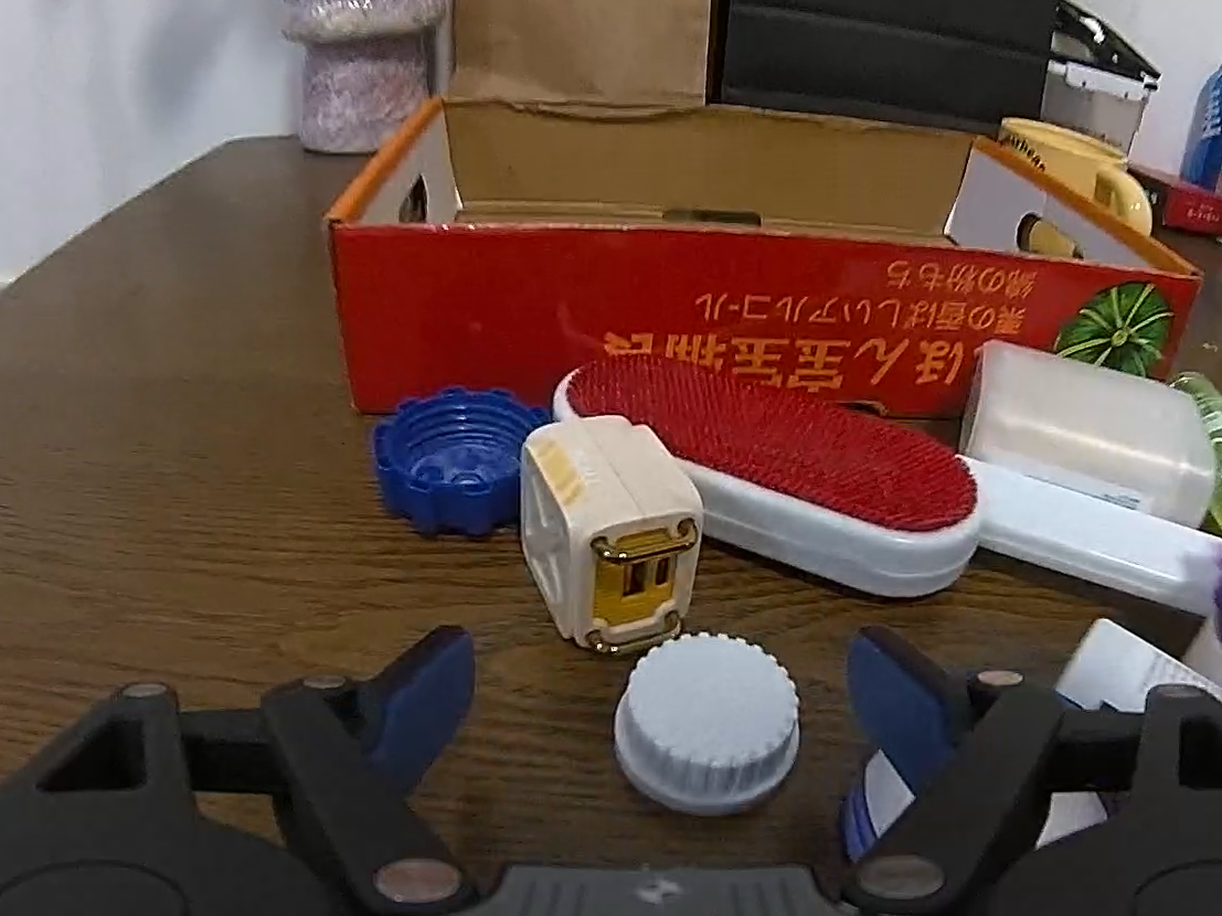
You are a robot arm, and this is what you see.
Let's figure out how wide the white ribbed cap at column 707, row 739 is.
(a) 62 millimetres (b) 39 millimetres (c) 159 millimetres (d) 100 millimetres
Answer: b
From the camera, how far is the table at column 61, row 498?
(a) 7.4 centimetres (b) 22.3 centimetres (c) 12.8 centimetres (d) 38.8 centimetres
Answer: b
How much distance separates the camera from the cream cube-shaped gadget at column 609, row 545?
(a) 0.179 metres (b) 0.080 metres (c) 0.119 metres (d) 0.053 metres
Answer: a
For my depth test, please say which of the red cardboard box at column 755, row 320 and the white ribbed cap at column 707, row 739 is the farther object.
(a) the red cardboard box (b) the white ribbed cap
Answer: a
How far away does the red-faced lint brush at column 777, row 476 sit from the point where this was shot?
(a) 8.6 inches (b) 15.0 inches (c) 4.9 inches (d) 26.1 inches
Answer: a
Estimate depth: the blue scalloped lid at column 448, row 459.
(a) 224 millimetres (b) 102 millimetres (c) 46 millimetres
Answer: a
